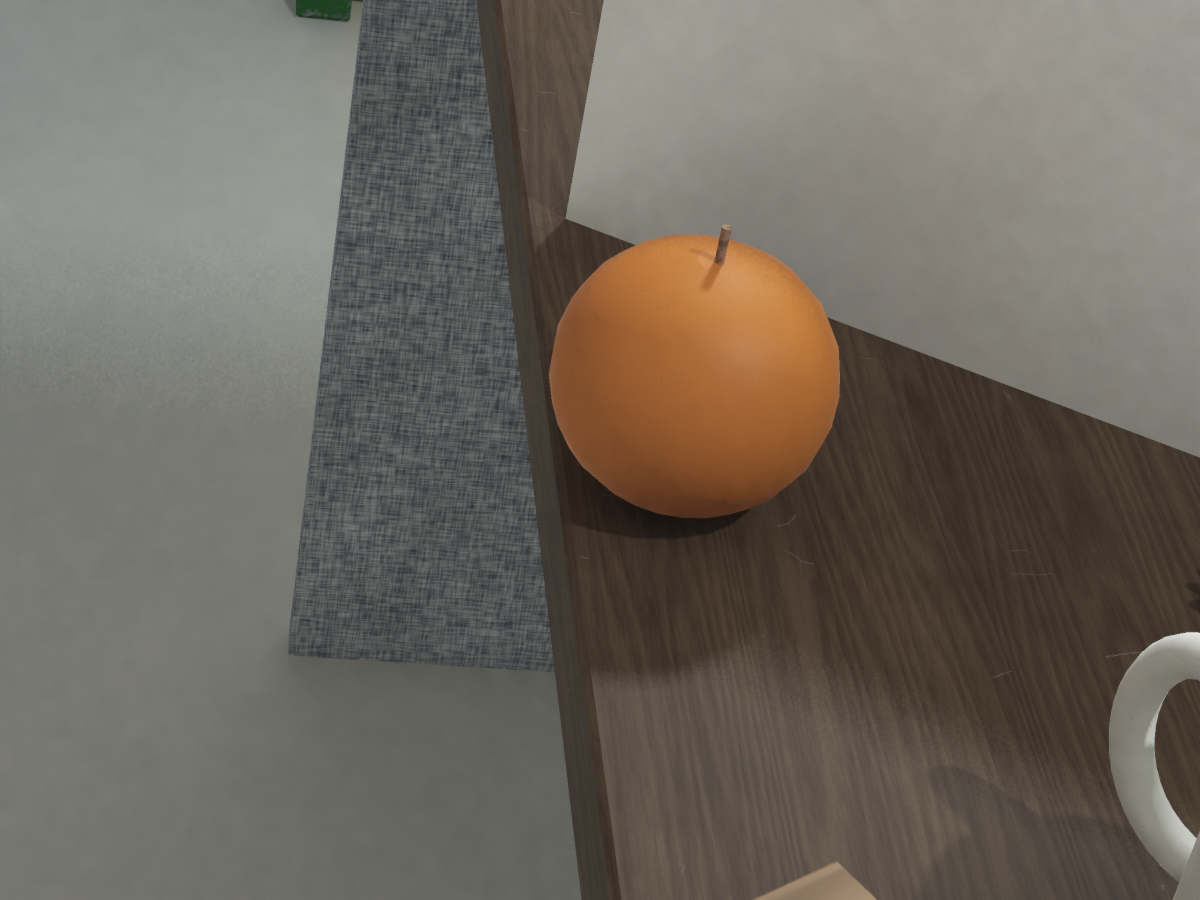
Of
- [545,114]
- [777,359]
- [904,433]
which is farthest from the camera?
[545,114]

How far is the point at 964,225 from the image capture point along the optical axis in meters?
0.742

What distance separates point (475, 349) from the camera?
159.2 cm

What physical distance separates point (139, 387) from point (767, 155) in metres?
1.244

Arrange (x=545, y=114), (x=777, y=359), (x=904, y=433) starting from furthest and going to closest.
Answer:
(x=545, y=114)
(x=904, y=433)
(x=777, y=359)

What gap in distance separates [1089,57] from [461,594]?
1.044 metres

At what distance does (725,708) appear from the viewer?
621 millimetres

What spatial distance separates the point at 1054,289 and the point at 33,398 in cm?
128.7

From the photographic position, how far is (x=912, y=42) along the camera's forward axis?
0.722 meters

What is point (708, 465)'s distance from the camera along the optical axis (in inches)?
25.38

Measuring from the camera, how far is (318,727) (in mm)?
1667

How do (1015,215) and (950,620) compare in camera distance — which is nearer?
(950,620)

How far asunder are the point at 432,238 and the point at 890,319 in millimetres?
803

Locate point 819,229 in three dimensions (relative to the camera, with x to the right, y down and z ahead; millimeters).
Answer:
(64, -64, 762)

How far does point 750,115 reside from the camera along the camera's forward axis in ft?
2.474

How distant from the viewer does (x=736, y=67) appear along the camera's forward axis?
2.456 feet

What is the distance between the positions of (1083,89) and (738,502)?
0.154m

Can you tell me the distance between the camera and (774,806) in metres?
0.596

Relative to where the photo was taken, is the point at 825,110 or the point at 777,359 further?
the point at 825,110

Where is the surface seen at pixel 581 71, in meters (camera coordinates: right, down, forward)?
(-0.006, -0.127, 0.880)

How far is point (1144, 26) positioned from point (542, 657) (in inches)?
43.02

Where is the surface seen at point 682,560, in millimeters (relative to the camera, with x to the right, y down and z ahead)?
(21, 28, 666)

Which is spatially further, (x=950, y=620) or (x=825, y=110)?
(x=825, y=110)
